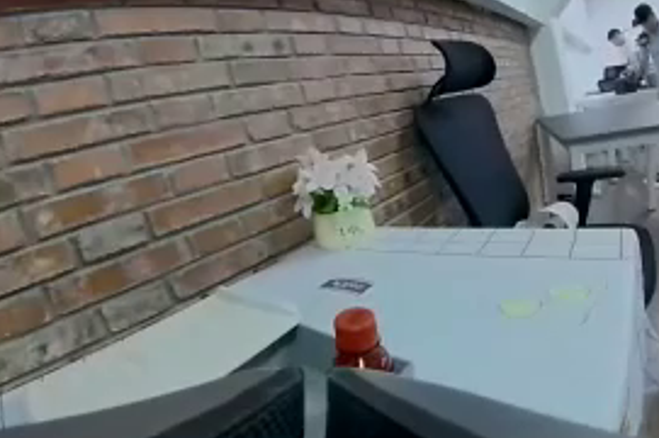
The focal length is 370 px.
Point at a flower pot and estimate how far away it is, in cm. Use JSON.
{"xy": [341, 229], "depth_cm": 71.5}
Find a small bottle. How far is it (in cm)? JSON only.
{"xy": [358, 346], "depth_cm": 24.0}
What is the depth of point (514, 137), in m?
1.887
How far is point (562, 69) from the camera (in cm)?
226.5
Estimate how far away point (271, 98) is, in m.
0.778
